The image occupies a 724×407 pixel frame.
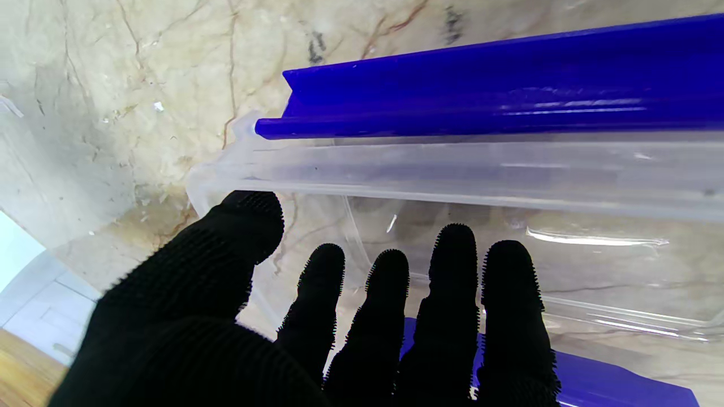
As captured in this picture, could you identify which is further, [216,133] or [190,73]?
[216,133]

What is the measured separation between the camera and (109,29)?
163 mm

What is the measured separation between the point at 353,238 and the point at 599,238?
0.123 metres

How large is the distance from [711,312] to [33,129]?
494mm

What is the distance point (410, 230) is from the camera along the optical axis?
0.561 ft

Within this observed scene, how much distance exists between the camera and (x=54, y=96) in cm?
23.0

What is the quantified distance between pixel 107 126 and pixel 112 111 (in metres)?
0.026

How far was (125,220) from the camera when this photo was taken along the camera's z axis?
33.6 centimetres

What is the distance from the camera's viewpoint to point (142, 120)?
0.673ft

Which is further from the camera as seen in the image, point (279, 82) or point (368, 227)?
point (368, 227)

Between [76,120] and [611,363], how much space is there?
40.4cm

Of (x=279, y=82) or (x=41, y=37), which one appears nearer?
(x=279, y=82)

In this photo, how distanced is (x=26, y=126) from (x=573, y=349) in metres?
0.478

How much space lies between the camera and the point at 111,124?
0.223 m

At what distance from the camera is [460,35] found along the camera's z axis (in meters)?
0.102

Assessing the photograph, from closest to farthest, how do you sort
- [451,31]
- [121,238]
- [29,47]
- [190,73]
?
[451,31] → [190,73] → [29,47] → [121,238]

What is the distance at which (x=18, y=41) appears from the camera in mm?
203

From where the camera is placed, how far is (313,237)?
0.212 m

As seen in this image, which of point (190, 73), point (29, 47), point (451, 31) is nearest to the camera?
point (451, 31)

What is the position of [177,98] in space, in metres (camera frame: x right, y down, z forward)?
(-0.102, -0.067, 0.177)

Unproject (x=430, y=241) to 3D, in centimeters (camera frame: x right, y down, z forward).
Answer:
(4.2, 1.5, 17.1)

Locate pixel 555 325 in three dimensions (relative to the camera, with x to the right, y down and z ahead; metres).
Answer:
(0.113, 0.062, 0.172)

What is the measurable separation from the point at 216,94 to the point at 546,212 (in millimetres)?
170
